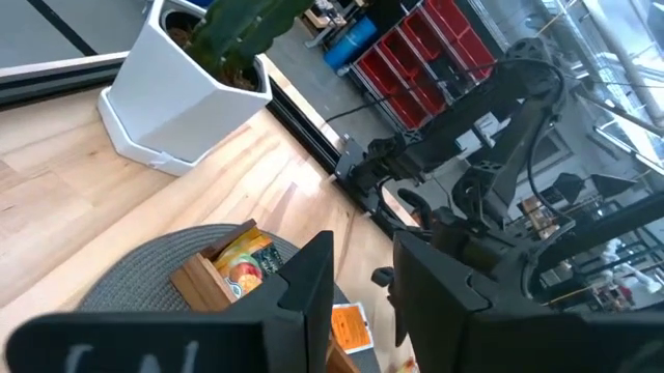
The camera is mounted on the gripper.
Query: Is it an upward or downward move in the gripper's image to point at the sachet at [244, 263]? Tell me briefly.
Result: Down, in the image.
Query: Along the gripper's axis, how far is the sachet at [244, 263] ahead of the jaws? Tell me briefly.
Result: 18 cm more.
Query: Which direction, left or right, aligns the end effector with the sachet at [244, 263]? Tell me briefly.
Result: Going by the photo, left.
